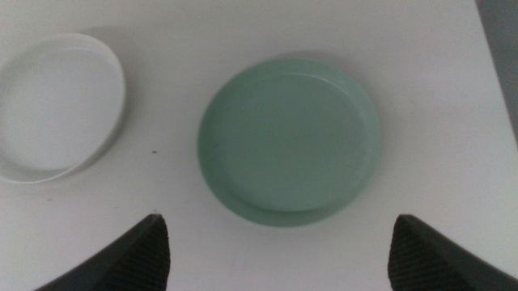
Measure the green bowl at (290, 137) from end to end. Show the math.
Actual size ≈ 18.7 cm
Edge pixels: (198, 142), (380, 142)
Apparent size = 380 - 198 = 182 px
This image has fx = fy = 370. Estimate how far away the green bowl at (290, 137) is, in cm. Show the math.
Distance from the camera = focal length * actual size / apparent size = 370 * 18.7 / 182 = 38.0 cm
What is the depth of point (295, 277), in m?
0.355
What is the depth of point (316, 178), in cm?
37.8
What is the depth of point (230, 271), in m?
0.363
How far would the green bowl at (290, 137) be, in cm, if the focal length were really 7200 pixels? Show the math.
Distance from the camera = focal length * actual size / apparent size = 7200 * 18.7 / 182 = 739.8 cm
